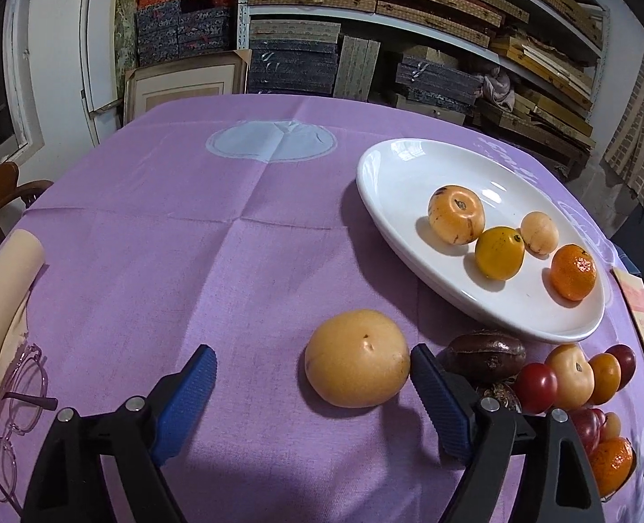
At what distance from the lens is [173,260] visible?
165mm

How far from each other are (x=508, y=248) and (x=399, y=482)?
0.150m

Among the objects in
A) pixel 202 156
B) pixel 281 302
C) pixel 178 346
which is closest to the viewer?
pixel 178 346

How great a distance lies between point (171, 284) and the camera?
0.498 feet

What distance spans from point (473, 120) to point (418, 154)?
125.6 centimetres

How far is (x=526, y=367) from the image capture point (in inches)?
4.47

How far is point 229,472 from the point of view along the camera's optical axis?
0.286 feet

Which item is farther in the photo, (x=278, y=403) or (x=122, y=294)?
(x=122, y=294)

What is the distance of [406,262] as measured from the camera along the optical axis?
0.504ft

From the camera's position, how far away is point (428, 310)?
159mm

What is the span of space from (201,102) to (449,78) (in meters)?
1.113

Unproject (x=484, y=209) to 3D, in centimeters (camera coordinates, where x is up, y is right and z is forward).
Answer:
(5.6, 17.0, 24.9)

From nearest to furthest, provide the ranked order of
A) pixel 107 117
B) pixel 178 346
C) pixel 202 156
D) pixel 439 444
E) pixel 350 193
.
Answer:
pixel 439 444
pixel 178 346
pixel 350 193
pixel 202 156
pixel 107 117

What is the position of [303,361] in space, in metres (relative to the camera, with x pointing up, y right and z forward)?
(-0.049, -0.009, 0.130)

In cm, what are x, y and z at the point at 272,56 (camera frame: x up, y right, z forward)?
(91.9, -20.8, 96.4)

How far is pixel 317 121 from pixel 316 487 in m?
0.434

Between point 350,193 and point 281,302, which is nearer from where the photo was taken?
point 281,302

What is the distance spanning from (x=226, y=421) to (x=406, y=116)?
579mm

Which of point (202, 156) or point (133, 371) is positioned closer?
point (133, 371)

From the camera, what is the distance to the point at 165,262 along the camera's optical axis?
0.163 metres

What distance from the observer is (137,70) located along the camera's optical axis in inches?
33.81

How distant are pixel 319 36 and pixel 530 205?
1.148 m

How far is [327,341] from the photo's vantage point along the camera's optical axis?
10.6 centimetres
